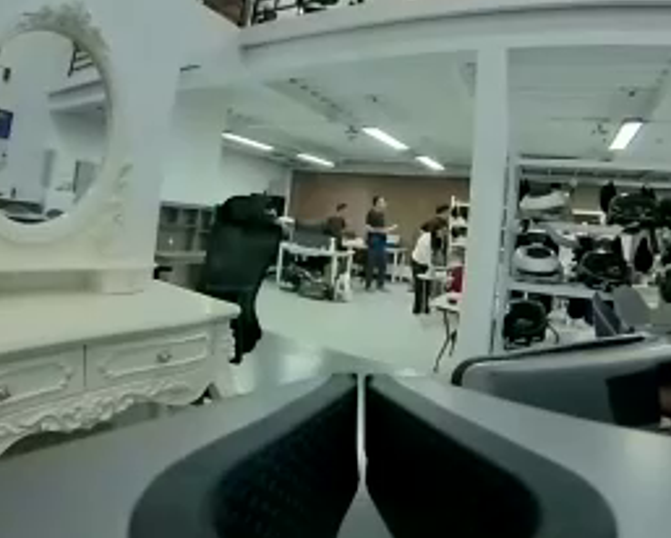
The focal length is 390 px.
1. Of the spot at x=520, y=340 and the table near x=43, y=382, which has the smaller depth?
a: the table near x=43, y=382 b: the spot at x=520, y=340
a: the table near x=43, y=382
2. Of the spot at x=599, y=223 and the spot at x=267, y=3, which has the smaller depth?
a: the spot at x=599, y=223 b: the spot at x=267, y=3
a: the spot at x=599, y=223
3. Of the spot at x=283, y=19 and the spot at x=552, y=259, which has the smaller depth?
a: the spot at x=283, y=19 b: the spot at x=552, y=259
b: the spot at x=552, y=259
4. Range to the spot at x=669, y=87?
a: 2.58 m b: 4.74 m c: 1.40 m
a: 2.58 m
